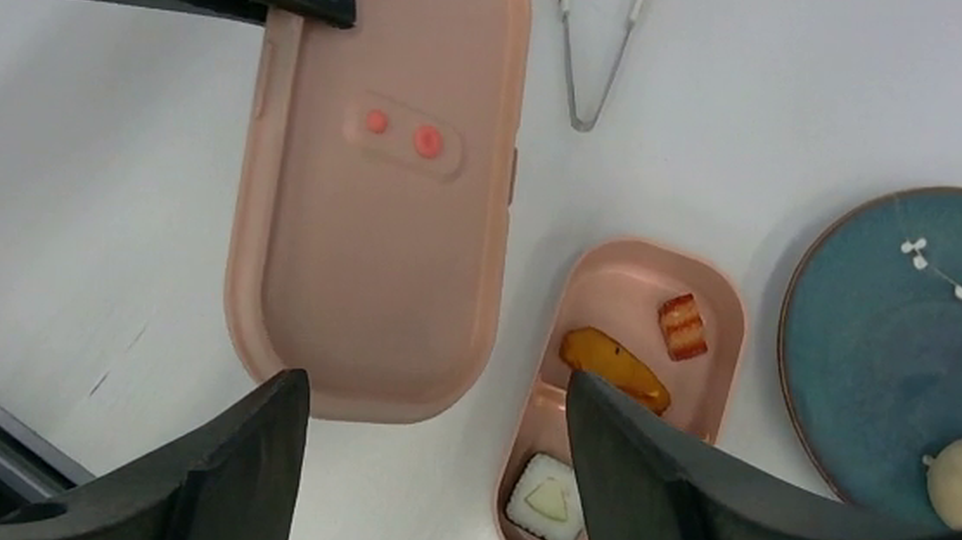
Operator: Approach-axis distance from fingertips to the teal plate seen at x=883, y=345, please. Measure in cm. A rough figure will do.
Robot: Close to 15 centimetres.
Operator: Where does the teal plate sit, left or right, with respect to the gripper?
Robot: My answer: right.
